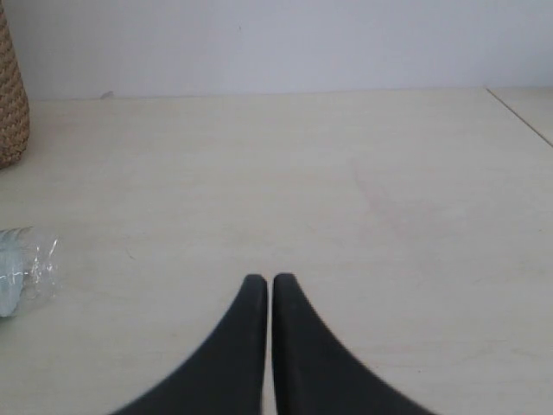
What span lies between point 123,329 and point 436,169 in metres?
0.357

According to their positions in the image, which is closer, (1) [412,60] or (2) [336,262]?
(2) [336,262]

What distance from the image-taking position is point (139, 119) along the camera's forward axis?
0.598m

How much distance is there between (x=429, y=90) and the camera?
66.4 cm

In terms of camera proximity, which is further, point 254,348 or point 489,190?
point 489,190

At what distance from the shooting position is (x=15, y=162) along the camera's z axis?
1.656 feet

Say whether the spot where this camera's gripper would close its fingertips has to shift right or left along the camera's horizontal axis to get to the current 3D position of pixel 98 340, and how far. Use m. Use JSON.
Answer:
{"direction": "left", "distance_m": 0.124}

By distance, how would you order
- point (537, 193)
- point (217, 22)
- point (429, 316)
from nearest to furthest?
point (429, 316) < point (537, 193) < point (217, 22)

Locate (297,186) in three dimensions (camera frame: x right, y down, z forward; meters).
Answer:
(0.024, -0.004, 0.455)

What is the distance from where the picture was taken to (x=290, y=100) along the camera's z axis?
25.34 inches

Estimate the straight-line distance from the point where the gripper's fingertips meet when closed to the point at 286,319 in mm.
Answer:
30

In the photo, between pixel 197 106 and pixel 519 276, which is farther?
pixel 197 106

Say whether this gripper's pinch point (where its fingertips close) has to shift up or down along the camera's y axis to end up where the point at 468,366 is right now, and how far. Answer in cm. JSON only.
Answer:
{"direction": "down", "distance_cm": 8.3}

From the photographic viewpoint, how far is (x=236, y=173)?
480 millimetres

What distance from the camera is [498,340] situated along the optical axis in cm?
29.6

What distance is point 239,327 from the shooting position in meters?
0.086

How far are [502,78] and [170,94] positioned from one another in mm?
509

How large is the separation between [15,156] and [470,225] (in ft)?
1.629

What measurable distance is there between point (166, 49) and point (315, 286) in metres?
0.436

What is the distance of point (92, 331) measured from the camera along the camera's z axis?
309 mm

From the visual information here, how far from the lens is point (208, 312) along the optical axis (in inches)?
12.63

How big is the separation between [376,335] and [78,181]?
35.2cm

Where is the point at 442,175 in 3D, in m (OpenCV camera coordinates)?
(0.183, -0.016, 0.466)

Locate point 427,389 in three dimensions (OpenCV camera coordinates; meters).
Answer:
(0.095, 0.124, 0.268)

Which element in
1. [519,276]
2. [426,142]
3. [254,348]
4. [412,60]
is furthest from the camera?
[412,60]

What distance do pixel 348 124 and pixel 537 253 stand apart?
28.3 centimetres

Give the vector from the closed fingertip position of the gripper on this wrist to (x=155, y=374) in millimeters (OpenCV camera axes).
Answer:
(-77, 89, 160)
